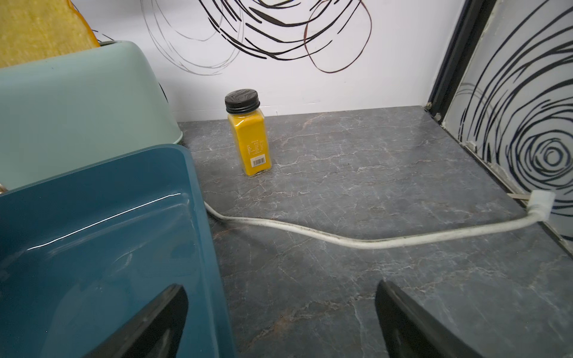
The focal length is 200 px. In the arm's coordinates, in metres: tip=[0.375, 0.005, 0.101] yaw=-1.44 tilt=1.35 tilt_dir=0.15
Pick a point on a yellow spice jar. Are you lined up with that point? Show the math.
Yellow spice jar: at (250, 136)
Going straight down, the gripper lands at: (293, 349)
Gap right in the picture ≈ -0.045 m
Gap up in the picture ≈ 0.195 m
Picture right, in the arm's axes = (cos(yaw), sin(yaw)) = (cos(-1.44), sin(-1.44)) = (0.130, -0.991)
Picture up, in the arm's axes = (-sin(yaw), cos(yaw)) = (0.991, 0.130)
Move = gap right × picture right + gap up × picture up = -0.045 × (0.130, -0.991) + 0.195 × (0.991, 0.130) = (0.187, 0.070) m
New position = tip + move = (0.375, 0.005) + (0.187, 0.070) = (0.562, 0.075) m
Length of the move = √(0.187² + 0.070²) = 0.200 m
Lined up (within 0.02 m)? 0.200 ≥ 0.02, so no
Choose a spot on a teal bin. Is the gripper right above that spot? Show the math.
Teal bin: at (93, 235)
Going straight down, the gripper lands at: (293, 349)
Gap right in the picture ≈ -0.242 m
Gap up in the picture ≈ 0.106 m
Picture right, in the arm's axes = (cos(yaw), sin(yaw)) = (cos(-1.44), sin(-1.44)) = (0.130, -0.991)
Picture up, in the arm's axes = (-sin(yaw), cos(yaw)) = (0.991, 0.130)
Move = gap right × picture right + gap up × picture up = -0.242 × (0.130, -0.991) + 0.106 × (0.991, 0.130) = (0.074, 0.254) m
New position = tip + move = (0.375, 0.005) + (0.074, 0.254) = (0.449, 0.259) m
Length of the move = √(0.074² + 0.254²) = 0.265 m
Lined up (within 0.02 m)? 0.265 ≥ 0.02, so no
